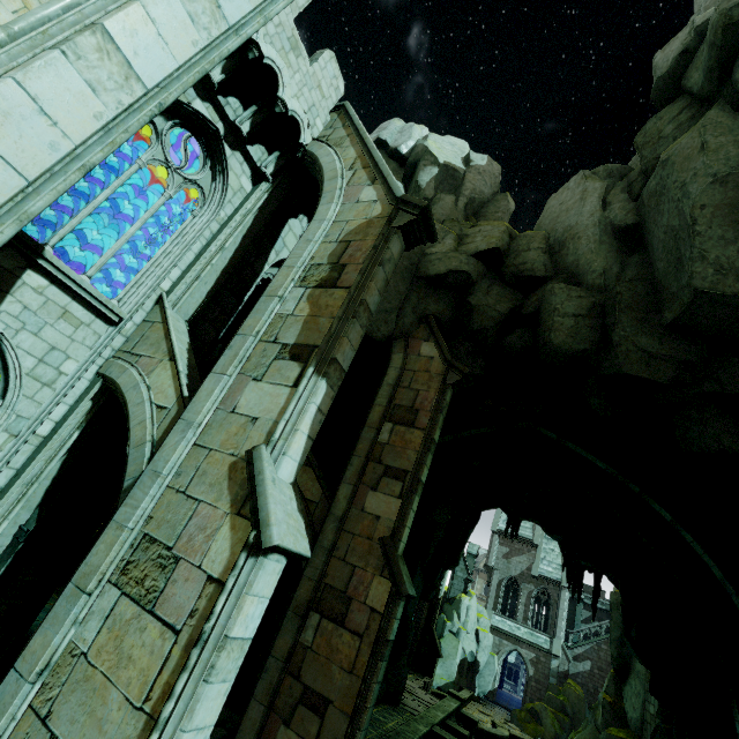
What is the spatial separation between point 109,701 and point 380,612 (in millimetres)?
6034

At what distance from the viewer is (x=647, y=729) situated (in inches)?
755

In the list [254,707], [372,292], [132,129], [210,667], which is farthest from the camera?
[254,707]

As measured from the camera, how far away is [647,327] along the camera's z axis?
948 cm

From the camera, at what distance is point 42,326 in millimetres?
7176

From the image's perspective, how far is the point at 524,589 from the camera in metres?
41.7

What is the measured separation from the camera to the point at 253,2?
3.80 m

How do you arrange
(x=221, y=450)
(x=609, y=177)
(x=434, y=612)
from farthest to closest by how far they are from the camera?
1. (x=434, y=612)
2. (x=609, y=177)
3. (x=221, y=450)

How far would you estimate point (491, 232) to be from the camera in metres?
14.4

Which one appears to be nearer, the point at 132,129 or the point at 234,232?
the point at 132,129

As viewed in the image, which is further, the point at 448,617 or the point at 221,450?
the point at 448,617

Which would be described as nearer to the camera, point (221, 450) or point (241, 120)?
point (221, 450)

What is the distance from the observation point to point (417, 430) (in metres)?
11.1

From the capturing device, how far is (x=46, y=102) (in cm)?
251

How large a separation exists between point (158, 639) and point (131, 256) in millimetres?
11160

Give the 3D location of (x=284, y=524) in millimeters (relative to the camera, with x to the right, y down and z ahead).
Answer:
(-1058, 1936, 4605)

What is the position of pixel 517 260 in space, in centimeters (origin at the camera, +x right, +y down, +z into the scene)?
(549, -404, 1367)

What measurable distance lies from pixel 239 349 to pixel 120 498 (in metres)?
2.91

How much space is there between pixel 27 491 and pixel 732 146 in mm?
15959

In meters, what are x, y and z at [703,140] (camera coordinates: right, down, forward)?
(7.62, -5.22, 8.42)

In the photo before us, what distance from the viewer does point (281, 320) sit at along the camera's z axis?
675 centimetres

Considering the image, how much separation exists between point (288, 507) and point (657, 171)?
12.4 m

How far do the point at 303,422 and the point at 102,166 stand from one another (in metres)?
7.88
